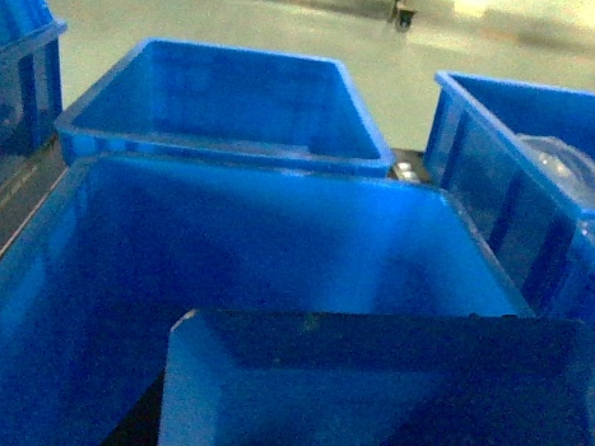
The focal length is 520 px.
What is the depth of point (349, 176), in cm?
46.4
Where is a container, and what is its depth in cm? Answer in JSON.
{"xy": [176, 98], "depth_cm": 85.9}
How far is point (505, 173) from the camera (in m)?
0.626
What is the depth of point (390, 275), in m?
0.503
